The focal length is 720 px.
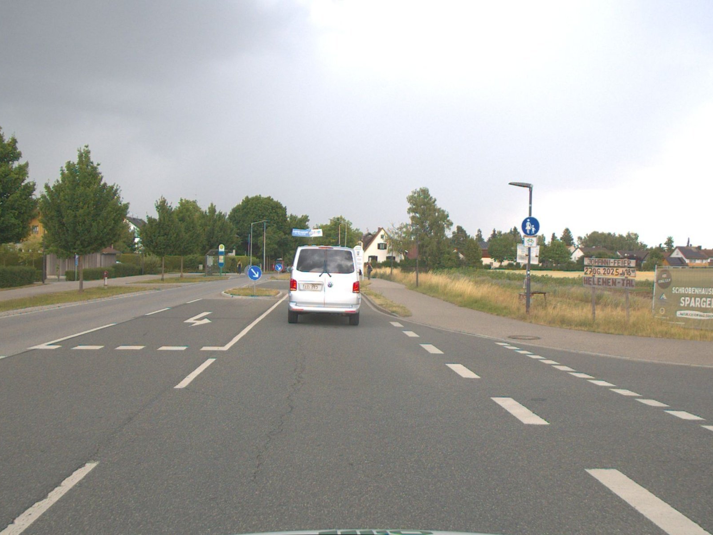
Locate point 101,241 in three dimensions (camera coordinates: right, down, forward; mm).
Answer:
(-13598, -1320, 37961)

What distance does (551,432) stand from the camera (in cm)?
670

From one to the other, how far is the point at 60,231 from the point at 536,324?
2663 centimetres

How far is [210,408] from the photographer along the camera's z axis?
757 centimetres

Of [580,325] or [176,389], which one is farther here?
[580,325]

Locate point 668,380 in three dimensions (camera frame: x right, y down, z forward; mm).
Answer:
(4553, 1571, 10649)

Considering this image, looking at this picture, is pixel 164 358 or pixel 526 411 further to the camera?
pixel 164 358

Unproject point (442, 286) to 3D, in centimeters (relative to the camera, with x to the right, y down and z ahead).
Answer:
(493, 104, 4133)

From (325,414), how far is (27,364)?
5.66m

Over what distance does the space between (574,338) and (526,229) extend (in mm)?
6575

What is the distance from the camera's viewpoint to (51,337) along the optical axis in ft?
47.1

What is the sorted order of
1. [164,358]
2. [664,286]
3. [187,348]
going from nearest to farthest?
[164,358] → [187,348] → [664,286]

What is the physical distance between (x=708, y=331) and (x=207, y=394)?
14376 millimetres

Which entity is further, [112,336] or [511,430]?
[112,336]

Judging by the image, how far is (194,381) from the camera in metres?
9.22

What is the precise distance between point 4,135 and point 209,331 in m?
16.6

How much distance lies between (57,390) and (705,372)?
32.3ft

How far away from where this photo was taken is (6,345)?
512 inches

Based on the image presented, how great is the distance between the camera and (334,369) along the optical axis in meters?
10.5

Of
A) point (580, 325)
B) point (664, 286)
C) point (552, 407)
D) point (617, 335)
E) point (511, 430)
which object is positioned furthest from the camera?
point (664, 286)

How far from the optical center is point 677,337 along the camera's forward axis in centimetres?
1721

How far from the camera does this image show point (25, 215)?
26883mm

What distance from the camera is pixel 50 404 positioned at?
25.1 feet
